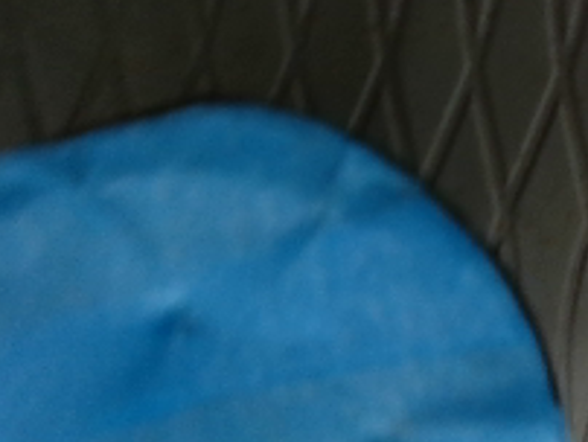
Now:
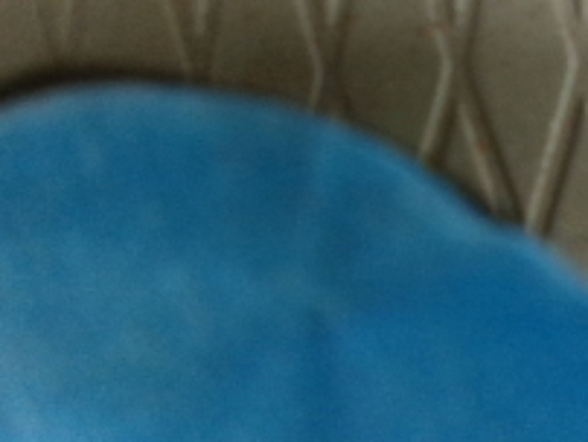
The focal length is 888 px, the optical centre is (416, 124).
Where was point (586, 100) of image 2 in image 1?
[472, 92]
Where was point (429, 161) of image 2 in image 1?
[357, 122]
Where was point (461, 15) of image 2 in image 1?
[393, 22]
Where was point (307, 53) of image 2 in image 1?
[280, 35]
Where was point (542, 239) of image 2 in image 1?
[429, 186]
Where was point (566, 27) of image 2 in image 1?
[464, 41]
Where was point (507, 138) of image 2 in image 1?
[414, 113]
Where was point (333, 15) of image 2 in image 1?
[302, 11]
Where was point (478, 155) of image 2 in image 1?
[392, 122]
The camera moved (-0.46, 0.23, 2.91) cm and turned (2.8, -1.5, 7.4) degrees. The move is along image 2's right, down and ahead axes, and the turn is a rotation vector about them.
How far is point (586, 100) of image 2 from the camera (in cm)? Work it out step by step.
Match in image 1: (472, 92)
Lens distortion: small
Without the rotation = (472, 92) rotated by (-2.8, 1.5, -7.4) degrees = (493, 127)
Shift in x = 493 - 586 = -93 px
Pixels from centre = 493 - 416 = 77 px
Depth = (focal length * move right - pixels from centre * move ahead) / shift = (888 * (-0.46) - 77 * 2.91) / (-93) = (-408.48 - 224.07) / (-93) = -632.55 / (-93) = 6.8 cm
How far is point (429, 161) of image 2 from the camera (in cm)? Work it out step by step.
Match in image 1: (357, 122)
Lens distortion: small
Without the rotation = (357, 122) rotated by (-2.8, 1.5, -7.4) degrees = (383, 171)
Shift in x = 383 - 429 = -46 px
Pixels from centre = 383 - 416 = -33 px
Depth = (focal length * move right - pixels from centre * move ahead) / shift = (888 * (-0.46) - (-33) * 2.91) / (-46) = (-408.48 - (-96.03)) / (-46) = -312.45 / (-46) = 6.8 cm
